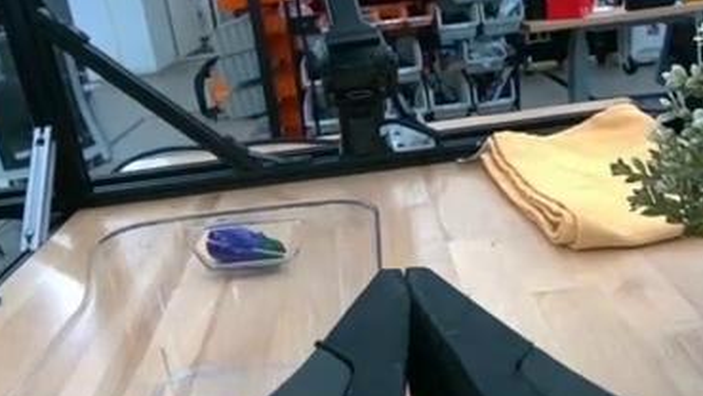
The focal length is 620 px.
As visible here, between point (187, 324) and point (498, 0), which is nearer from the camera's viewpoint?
point (187, 324)

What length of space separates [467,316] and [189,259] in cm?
51.0

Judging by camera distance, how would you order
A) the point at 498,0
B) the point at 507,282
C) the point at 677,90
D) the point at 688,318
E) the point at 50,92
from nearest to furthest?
the point at 677,90 → the point at 688,318 → the point at 507,282 → the point at 50,92 → the point at 498,0

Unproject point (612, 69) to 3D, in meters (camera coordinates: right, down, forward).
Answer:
(1.519, -0.750, 3.590)

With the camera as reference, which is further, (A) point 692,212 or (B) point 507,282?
(B) point 507,282

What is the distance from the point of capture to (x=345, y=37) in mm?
683

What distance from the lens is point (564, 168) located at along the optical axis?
1.943ft

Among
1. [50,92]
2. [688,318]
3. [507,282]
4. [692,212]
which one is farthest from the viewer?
[50,92]

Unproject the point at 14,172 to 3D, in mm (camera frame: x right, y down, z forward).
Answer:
(-1432, -109, 2584)

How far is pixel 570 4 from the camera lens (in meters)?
2.031

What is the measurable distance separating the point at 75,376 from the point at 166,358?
6.2 cm

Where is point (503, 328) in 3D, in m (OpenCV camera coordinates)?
(0.019, 0.017, 0.079)

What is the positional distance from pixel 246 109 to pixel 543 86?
164.4 centimetres

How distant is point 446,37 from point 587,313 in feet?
5.617

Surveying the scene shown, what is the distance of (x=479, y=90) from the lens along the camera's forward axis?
84.26 inches

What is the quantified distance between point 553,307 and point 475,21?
167.9 cm

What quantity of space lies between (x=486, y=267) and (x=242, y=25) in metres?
2.109

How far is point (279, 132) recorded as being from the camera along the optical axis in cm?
243.2

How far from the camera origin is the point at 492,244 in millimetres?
509

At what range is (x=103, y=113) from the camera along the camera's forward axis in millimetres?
3246

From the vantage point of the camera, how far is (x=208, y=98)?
3451 mm

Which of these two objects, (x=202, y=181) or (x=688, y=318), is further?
(x=202, y=181)

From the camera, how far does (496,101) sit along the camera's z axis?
84.66 inches
